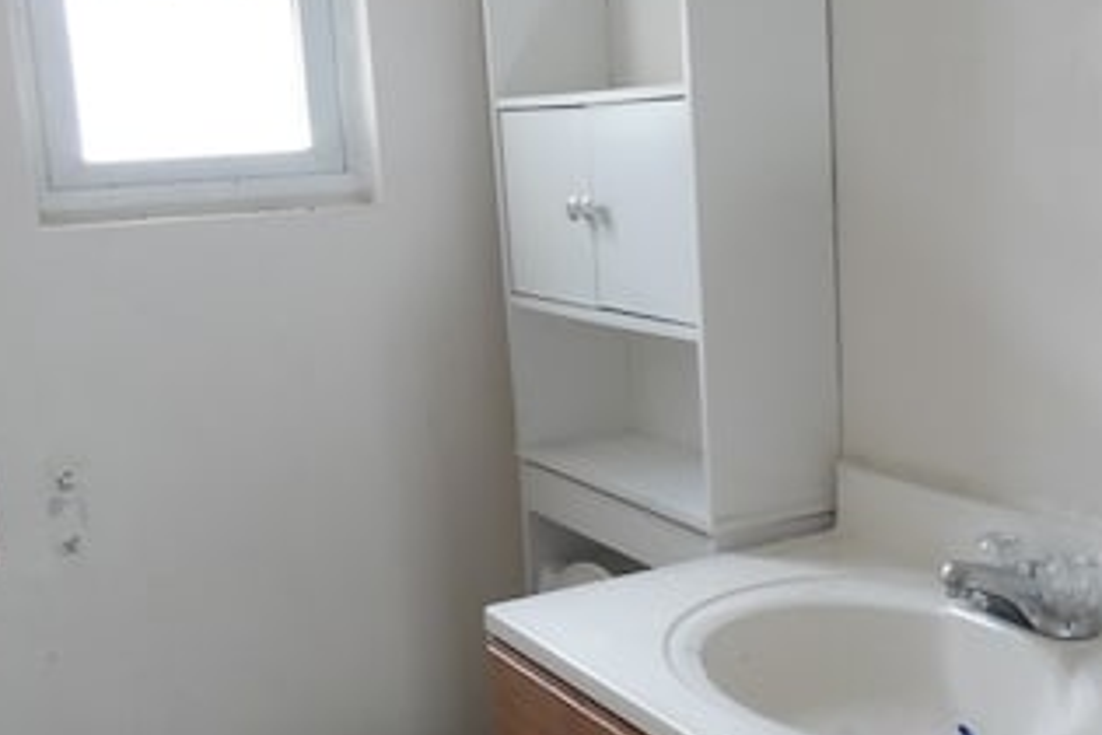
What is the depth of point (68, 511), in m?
2.217
